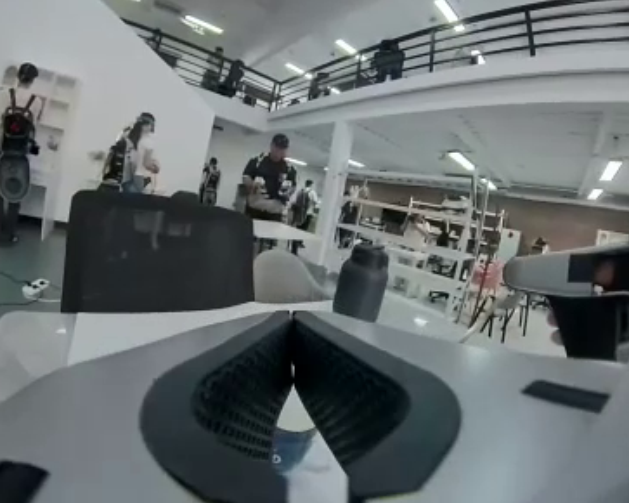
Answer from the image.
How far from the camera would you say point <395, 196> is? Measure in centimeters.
547.6 centimeters

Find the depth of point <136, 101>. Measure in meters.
2.342 meters

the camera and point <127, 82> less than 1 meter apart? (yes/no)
no

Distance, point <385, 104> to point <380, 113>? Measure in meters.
0.130 meters

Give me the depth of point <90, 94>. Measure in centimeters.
197.1 centimeters

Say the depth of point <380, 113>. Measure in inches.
116.6 inches

